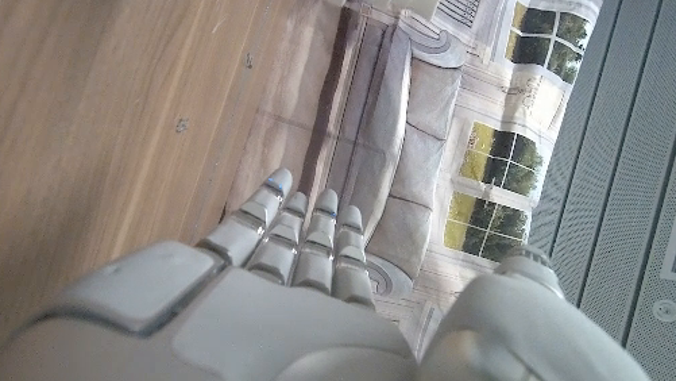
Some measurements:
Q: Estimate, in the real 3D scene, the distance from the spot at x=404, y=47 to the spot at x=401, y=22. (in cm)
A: 6
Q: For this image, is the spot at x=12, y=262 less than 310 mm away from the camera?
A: Yes.
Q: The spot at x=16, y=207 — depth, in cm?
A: 13
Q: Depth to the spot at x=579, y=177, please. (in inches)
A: 60
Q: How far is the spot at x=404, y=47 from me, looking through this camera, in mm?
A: 820
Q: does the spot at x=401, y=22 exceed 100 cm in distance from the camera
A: No.
